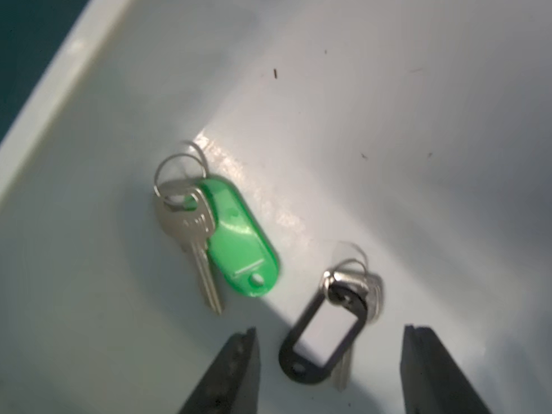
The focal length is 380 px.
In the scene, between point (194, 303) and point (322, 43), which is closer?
point (322, 43)

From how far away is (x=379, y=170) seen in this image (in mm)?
141

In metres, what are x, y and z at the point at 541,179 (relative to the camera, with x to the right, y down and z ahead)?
(0.096, -0.009, 0.126)

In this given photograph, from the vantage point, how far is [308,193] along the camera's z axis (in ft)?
0.498

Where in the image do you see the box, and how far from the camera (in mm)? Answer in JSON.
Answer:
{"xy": [40, 105], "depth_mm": 76}

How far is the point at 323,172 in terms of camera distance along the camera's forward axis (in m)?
0.148

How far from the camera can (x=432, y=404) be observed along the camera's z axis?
3.05 inches

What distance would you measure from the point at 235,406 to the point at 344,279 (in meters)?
0.083

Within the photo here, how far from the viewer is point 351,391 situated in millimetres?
170

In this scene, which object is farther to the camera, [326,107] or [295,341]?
[295,341]

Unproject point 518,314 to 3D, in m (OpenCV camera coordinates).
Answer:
(0.093, 0.038, 0.141)

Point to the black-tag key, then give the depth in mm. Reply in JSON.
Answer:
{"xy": [333, 321], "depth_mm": 162}

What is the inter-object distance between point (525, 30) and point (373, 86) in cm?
5.4

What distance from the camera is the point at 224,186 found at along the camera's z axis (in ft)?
0.515

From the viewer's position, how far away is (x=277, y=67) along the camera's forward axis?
0.464ft

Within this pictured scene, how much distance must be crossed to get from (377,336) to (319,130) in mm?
82

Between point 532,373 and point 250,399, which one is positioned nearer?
point 250,399

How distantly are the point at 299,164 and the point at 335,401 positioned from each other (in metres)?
0.097

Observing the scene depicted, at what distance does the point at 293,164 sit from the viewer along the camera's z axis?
0.150m
